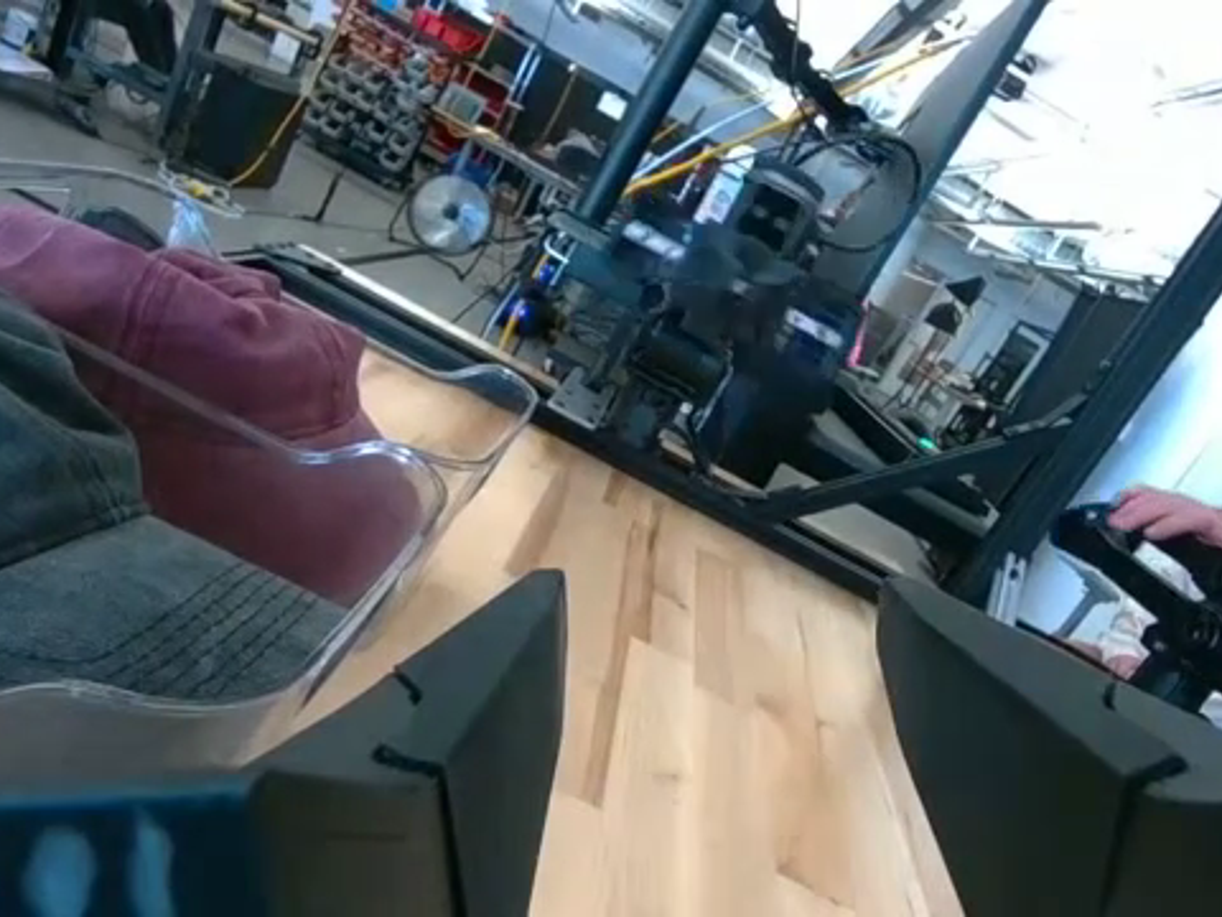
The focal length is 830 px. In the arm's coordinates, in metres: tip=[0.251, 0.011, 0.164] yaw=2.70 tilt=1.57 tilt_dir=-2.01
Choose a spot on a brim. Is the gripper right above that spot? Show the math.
Brim: pixel (138, 612)
Spot straight below the gripper: below the picture
Gap right in the picture: about -0.107 m
Gap up in the picture: about 0.102 m
Picture right, in the arm's axes = (cos(yaw), sin(yaw)) = (cos(2.70), sin(2.70)) = (-0.904, 0.427)
Picture up, in the arm's axes = (-sin(yaw), cos(yaw)) = (-0.427, -0.904)
Move = gap right * picture right + gap up * picture up = -0.107 * (-0.904, 0.427) + 0.102 * (-0.427, -0.904) = (0.053, -0.138) m
New position = tip + move = (0.251, 0.011) + (0.053, -0.138) = (0.304, -0.127) m
Length of the move = sqrt(0.053^2 + (-0.138)^2) = 0.148 m
Lined up (within 0.02 m)? 0.148 >= 0.02, so no
